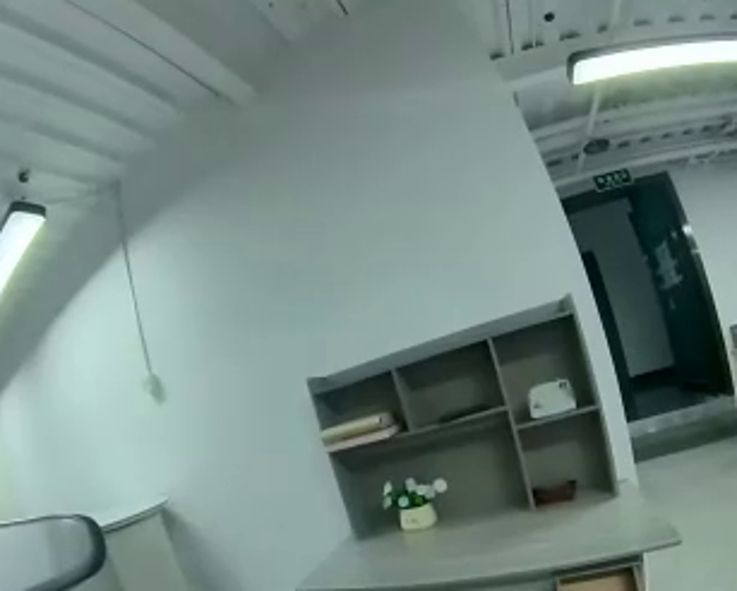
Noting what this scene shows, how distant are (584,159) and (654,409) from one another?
250.9 cm

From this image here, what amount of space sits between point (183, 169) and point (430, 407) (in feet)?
5.50

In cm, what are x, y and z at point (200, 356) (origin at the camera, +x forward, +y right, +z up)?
(158.5, -76.7, -24.4)

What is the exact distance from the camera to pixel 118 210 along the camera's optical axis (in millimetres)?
2036

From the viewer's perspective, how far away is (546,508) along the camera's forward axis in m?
0.85

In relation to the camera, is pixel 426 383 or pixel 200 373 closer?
pixel 426 383

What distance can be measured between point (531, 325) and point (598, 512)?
55.0 centimetres

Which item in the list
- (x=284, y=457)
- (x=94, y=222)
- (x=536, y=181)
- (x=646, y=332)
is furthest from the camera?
(x=646, y=332)

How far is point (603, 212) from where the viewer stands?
3.95 m

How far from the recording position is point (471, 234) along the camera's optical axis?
3.944 feet

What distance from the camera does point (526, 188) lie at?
1.16 metres

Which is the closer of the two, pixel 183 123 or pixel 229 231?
pixel 229 231

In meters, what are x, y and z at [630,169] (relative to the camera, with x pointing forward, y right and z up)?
(3.007, 2.333, 1.323)

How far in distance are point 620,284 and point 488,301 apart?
3609 millimetres

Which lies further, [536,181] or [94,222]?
[94,222]

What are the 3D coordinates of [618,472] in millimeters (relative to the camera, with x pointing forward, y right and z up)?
(871, 779, -495)

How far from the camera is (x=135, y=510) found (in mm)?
1304

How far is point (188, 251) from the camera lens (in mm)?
1714

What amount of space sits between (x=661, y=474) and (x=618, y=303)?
216.2cm

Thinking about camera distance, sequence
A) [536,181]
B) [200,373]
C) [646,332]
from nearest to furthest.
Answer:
[536,181] → [200,373] → [646,332]

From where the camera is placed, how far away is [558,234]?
3.603ft

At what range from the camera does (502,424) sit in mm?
1042

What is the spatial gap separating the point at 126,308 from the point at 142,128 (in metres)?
0.95
